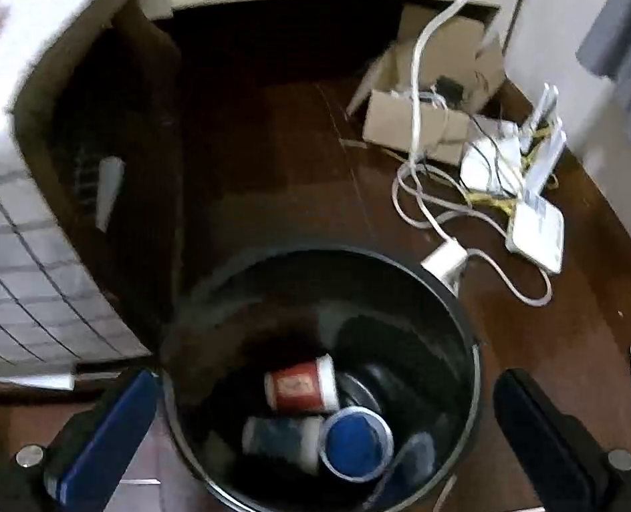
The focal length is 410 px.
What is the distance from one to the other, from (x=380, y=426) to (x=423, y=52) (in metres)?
0.788

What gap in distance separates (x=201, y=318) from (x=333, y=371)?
0.200m

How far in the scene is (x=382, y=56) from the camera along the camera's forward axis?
0.867 m

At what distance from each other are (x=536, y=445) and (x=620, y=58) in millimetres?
574

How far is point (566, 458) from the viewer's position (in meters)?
0.066

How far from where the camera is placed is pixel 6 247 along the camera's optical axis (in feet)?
0.676

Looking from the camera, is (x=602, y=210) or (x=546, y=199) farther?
(x=546, y=199)

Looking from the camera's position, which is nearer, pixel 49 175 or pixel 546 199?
pixel 49 175

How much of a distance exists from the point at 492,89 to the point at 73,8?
0.658m

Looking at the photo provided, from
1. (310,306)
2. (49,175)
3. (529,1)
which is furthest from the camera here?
(529,1)

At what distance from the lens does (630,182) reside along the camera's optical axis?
1.847 feet

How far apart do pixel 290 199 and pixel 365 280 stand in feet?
1.183

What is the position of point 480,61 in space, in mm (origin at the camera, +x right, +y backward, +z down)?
(330, -709, -388)

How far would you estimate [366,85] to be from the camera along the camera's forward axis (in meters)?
0.823

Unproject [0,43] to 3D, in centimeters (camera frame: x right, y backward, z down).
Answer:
(-23.1, -20.3, -15.4)

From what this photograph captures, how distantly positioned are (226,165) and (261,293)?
0.441m

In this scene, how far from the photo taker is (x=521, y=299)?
594mm

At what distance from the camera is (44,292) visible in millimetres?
251

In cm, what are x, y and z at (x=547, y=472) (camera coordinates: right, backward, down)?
(5.2, -7.2, 4.9)

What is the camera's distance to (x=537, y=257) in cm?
60.5

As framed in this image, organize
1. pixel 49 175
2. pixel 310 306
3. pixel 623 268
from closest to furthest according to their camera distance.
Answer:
pixel 49 175 < pixel 310 306 < pixel 623 268

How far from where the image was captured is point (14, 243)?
20.6 cm
